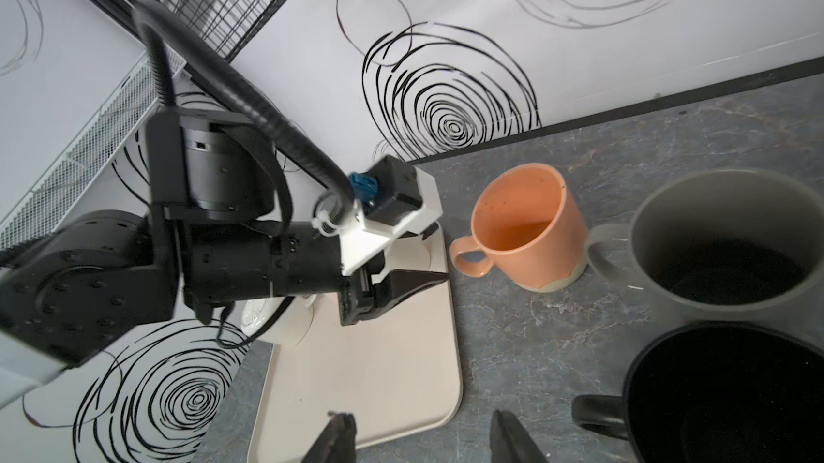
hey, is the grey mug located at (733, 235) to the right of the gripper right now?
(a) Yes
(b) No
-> a
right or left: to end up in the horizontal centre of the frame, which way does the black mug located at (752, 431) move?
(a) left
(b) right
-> a
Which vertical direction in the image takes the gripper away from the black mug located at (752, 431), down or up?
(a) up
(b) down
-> a
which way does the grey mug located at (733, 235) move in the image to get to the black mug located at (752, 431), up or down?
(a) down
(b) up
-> a
